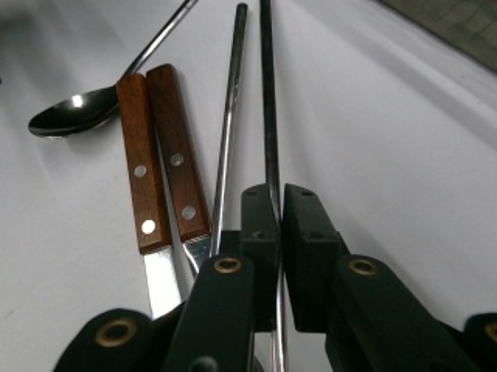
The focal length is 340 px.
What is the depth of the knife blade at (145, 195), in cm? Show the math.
Real size ≈ 1.4 cm
Endpoints: (132, 198), (163, 193)
Size in the image = √((163 − 132)² + (198 − 193)²) = 31 px
Distance = focal length × real size / size in the image = 340 × 1.4 / 31 = 15.4 cm
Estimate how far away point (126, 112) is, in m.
0.169
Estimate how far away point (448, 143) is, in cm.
14.2
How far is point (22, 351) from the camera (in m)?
0.140
